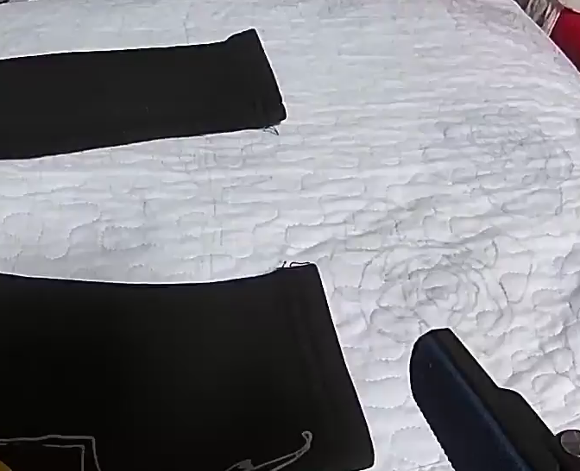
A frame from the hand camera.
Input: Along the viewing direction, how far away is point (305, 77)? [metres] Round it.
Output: 0.37 m
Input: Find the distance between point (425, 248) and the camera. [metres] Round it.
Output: 0.28 m
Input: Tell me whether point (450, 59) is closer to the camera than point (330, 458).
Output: no
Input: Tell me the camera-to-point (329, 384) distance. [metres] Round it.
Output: 0.22 m
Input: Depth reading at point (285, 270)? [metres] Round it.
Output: 0.25 m
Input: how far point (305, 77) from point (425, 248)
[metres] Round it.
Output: 0.16 m
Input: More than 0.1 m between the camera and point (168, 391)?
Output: yes
